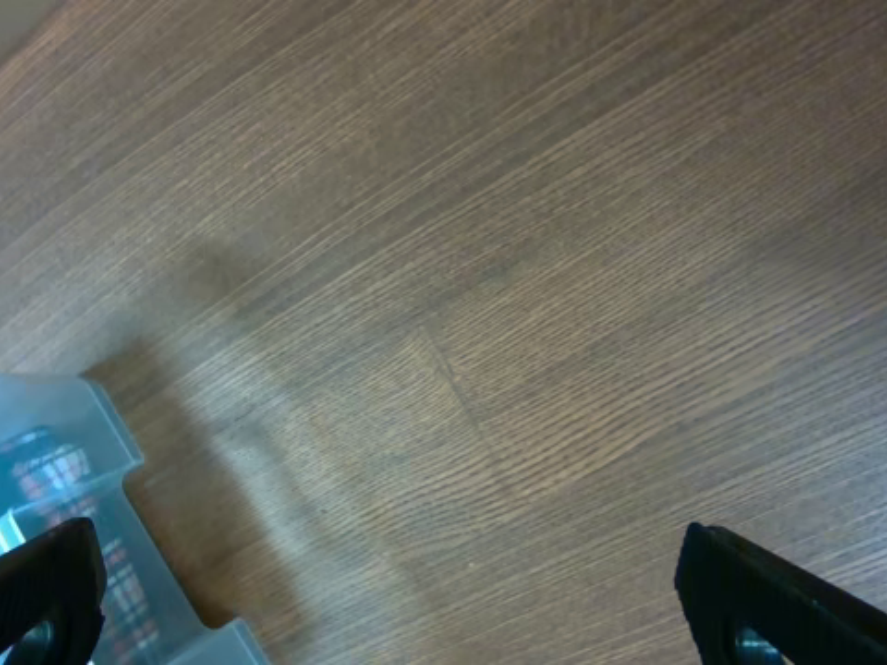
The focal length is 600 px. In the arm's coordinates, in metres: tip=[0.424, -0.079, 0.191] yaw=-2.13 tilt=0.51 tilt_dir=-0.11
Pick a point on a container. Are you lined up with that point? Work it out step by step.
Container: pixel (0, 449)
Where the gripper would land: (504, 413)
Gap right in the picture ≈ -0.234 m
Gap up in the picture ≈ -0.019 m
Picture right, in the arm's axes = (cos(yaw), sin(yaw)) = (cos(-2.13), sin(-2.13)) = (-0.531, -0.848)
Picture up, in the arm's axes = (-sin(yaw), cos(yaw)) = (0.848, -0.531)
Move = gap right × picture right + gap up × picture up = -0.234 × (-0.531, -0.848) + (-0.019) × (0.848, -0.531) = (0.108, 0.209) m
Target = tip + move = (0.424, -0.079) + (0.108, 0.209) = (0.532, 0.130) m
Length of the move = √(0.108² + 0.209²) = 0.235 m
Lined up (within 0.02 m)? 0.235 ≥ 0.02, so no
